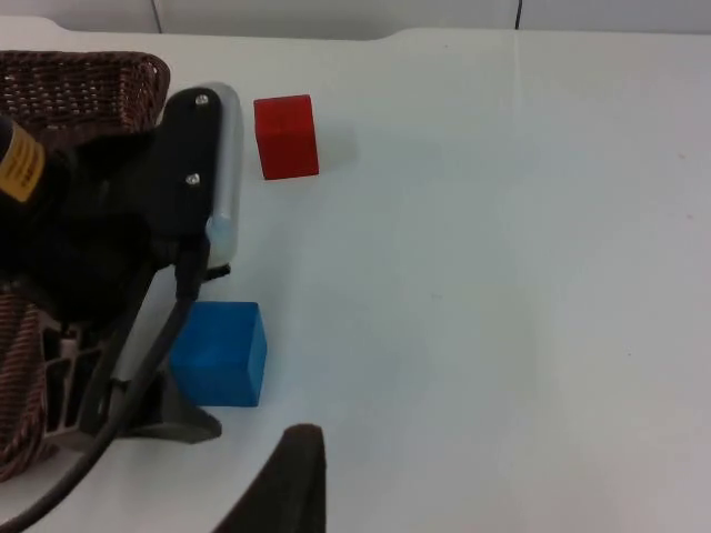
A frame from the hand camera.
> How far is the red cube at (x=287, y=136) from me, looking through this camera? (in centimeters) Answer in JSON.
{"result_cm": 55.0}
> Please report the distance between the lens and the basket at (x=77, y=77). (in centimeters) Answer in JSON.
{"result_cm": 59.8}
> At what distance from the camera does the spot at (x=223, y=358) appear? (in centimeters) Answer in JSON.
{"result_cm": 40.7}
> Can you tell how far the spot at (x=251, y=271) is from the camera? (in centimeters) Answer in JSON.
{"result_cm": 51.6}
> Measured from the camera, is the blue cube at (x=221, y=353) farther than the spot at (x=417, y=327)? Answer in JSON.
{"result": false}
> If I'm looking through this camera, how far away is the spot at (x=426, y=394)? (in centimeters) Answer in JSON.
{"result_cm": 44.0}
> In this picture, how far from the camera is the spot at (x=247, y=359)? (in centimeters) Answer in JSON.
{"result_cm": 40.8}
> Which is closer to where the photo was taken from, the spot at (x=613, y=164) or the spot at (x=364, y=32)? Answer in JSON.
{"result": "spot at (x=613, y=164)"}
